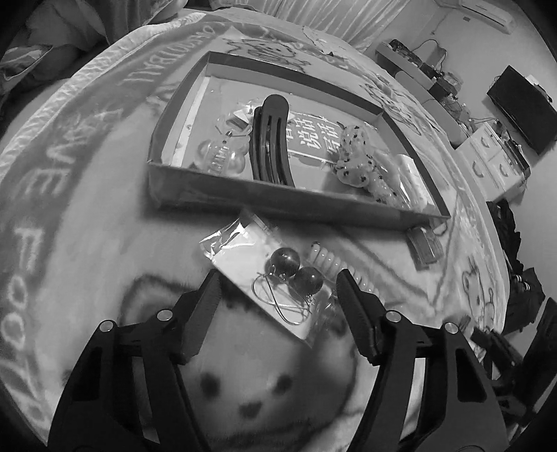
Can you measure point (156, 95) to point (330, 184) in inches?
8.3

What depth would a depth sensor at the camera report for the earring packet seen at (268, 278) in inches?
4.5

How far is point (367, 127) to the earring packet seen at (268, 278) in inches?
12.5

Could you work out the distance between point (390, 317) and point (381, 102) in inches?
23.1

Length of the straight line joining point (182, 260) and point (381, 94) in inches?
27.8

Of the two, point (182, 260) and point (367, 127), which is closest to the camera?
point (182, 260)

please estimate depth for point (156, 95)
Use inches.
7.1

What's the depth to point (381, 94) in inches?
20.9

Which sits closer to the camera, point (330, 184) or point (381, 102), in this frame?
point (330, 184)

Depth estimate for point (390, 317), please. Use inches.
2.8

